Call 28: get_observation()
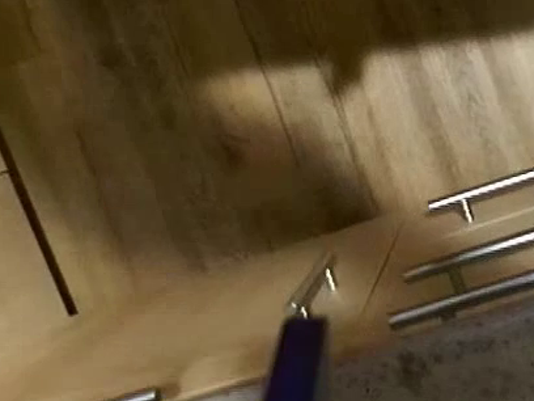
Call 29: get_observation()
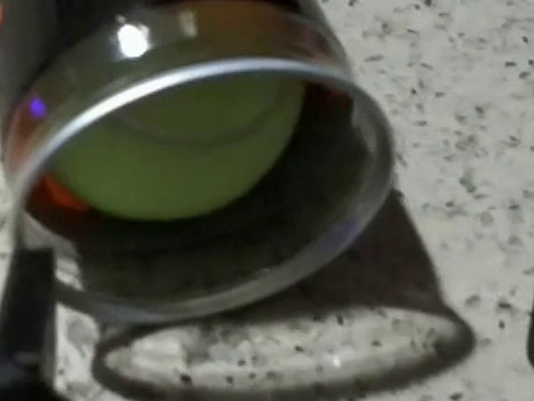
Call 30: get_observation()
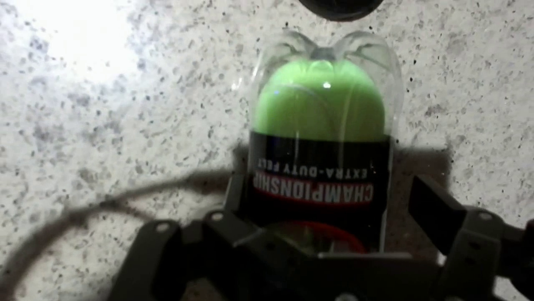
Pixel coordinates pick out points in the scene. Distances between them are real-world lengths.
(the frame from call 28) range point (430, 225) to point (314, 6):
0.5m
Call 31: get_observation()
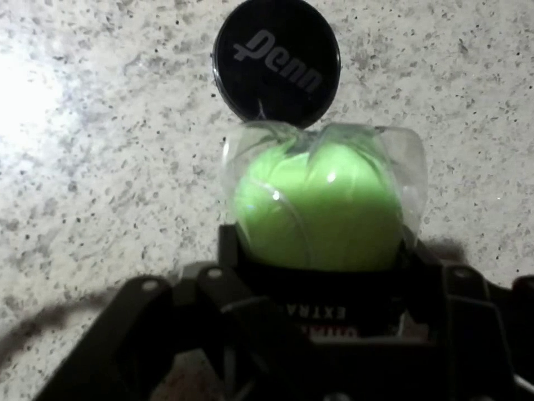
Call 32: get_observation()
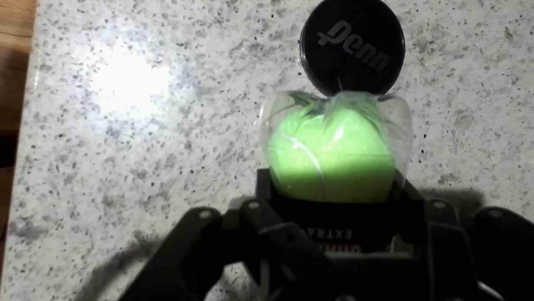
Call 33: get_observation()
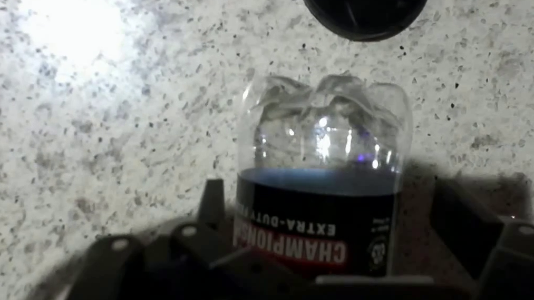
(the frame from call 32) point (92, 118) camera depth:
0.2m
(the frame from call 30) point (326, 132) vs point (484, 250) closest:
point (484, 250)
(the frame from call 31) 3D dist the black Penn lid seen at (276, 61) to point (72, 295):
0.2m
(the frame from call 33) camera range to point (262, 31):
0.2m
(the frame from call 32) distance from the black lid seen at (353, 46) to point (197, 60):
0.1m
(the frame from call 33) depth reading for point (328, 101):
0.2m
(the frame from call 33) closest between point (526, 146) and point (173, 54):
point (173, 54)
